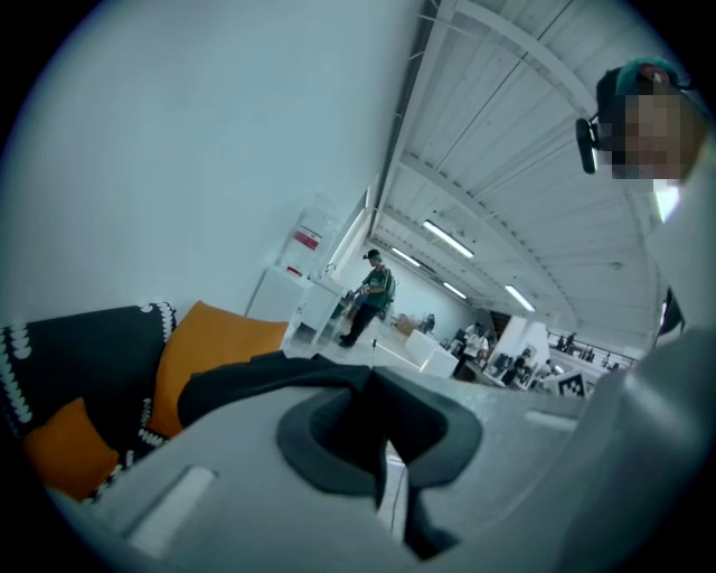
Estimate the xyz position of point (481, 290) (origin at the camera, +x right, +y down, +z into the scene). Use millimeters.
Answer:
(3376, 93, 4229)

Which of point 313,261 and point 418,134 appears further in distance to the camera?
point 418,134

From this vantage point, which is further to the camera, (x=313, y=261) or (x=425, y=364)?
(x=425, y=364)

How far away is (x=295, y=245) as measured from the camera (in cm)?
102.0

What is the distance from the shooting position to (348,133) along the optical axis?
88.1cm

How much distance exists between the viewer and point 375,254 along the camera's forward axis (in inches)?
100.86

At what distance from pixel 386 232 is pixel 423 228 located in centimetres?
106.9

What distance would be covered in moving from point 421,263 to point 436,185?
2693 mm

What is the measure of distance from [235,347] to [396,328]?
4510mm

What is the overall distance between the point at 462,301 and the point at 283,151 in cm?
529.1

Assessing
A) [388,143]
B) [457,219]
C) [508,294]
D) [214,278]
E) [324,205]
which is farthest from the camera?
[508,294]

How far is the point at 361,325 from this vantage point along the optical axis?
2607 mm

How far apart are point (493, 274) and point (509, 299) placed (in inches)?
39.76

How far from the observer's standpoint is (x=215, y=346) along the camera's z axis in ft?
1.355

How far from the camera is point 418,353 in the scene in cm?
369.2

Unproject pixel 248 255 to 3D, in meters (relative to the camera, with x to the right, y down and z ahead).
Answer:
(-0.575, -0.159, 0.752)

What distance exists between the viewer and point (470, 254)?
9.396ft

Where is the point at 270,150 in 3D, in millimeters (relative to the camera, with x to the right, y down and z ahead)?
(-354, -524, 493)

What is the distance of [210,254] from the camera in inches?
20.14

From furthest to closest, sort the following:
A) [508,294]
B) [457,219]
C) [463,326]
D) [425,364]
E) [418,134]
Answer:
[463,326] > [508,294] > [425,364] > [457,219] > [418,134]

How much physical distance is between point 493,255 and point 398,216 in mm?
2230

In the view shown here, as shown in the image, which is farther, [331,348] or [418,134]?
[331,348]

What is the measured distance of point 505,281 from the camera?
3465mm
